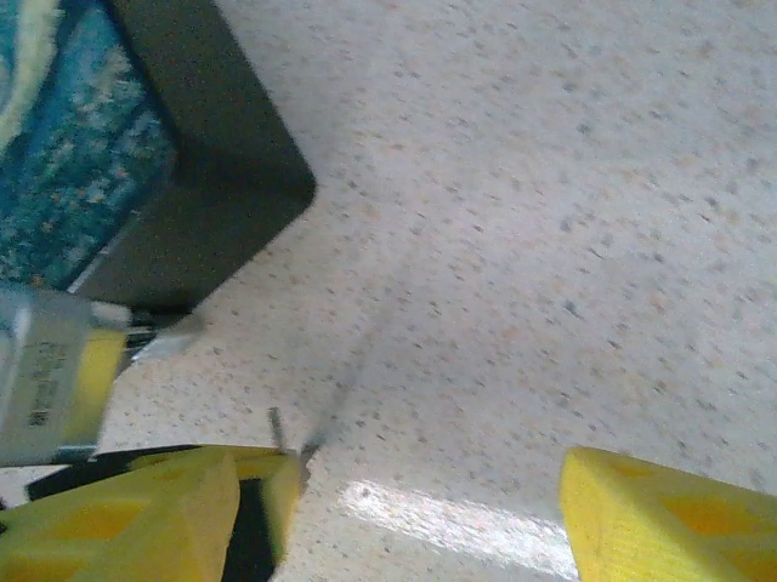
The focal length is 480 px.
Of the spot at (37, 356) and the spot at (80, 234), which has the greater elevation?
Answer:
the spot at (37, 356)
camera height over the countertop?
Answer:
~19.5 cm
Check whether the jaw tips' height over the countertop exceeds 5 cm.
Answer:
yes
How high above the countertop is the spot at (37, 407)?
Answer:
~13.3 cm
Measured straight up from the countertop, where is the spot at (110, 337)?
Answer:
~11.6 cm
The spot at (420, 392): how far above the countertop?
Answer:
~0.0 cm
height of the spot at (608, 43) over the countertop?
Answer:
~0.0 cm
